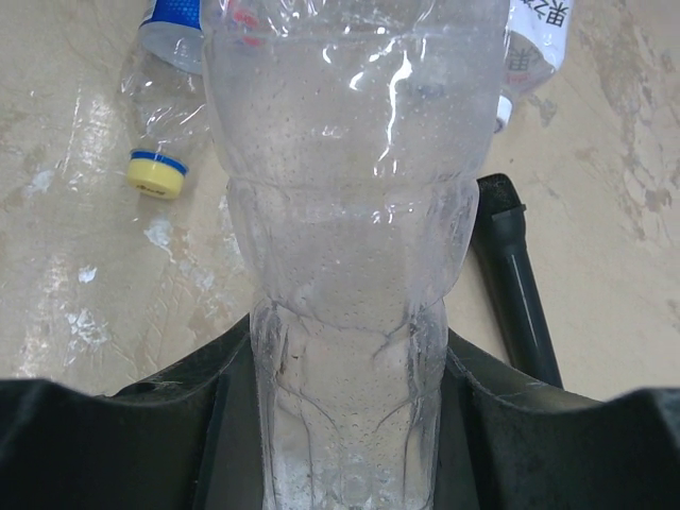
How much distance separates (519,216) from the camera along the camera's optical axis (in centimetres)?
31.4

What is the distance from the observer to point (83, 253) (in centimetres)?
24.4

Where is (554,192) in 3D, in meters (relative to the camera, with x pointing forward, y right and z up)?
(0.397, 0.197, 0.066)

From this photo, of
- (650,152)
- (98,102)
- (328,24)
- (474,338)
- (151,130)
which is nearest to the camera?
(328,24)

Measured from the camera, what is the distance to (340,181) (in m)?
0.07

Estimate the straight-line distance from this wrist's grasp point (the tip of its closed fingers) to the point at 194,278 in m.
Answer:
0.15

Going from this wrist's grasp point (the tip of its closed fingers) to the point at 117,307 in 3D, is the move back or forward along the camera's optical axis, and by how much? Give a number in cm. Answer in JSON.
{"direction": "forward", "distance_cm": 9.8}

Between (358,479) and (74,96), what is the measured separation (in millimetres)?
276

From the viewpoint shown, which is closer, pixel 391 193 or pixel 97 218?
pixel 391 193

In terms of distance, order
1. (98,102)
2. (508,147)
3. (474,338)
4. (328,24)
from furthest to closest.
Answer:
(508,147)
(474,338)
(98,102)
(328,24)

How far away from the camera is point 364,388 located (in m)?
0.08

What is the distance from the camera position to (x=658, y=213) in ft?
1.50

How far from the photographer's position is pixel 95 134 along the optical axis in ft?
0.83

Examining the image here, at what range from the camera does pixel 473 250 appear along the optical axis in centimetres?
35.1

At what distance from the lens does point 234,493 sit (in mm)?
83

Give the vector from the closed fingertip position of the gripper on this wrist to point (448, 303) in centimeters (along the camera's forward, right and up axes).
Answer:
(18.7, 8.2, -1.6)

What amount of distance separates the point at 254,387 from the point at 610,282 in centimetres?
42.4

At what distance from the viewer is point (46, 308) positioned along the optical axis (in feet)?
0.77

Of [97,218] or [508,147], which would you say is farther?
[508,147]

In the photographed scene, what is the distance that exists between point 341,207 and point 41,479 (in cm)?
5.1

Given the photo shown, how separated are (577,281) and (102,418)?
0.43 metres

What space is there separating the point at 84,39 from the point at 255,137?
0.873ft

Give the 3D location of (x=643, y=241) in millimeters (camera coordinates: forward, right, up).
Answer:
(440, 314, 21)

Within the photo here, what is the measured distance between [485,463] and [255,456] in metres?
0.06

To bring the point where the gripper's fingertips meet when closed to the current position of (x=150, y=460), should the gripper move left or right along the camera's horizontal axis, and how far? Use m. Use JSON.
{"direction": "left", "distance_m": 0.024}

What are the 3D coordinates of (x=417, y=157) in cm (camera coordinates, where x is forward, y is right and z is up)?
(7.1, 1.2, 1.8)

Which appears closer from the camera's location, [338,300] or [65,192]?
[338,300]
